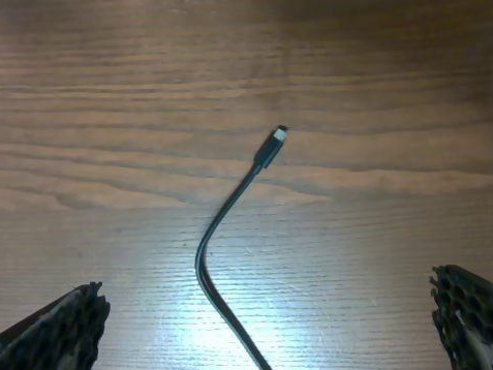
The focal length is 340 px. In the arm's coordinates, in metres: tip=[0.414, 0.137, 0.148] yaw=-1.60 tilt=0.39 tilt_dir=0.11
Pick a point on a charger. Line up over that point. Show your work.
Charger: at (239, 196)
Where the gripper would land: (269, 224)
Error right in the image ≈ -0.022 m
Error up in the image ≈ 0.020 m
Image right, in the arm's axes = (cos(yaw), sin(yaw)) = (cos(-1.60), sin(-1.60)) = (-0.029, -1.000)
Image up, in the arm's axes = (-sin(yaw), cos(yaw)) = (1.000, -0.029)
Move = error right × image right + error up × image up = -0.022 × (-0.029, -1.000) + 0.020 × (1.000, -0.029) = (0.021, 0.021) m
Target = tip + move = (0.414, 0.137) + (0.021, 0.021) = (0.435, 0.158) m
Distance to move = √(0.021² + 0.021²) = 0.030 m
Lined up already (within 0.02 m)? 0.030 ≥ 0.02, so no
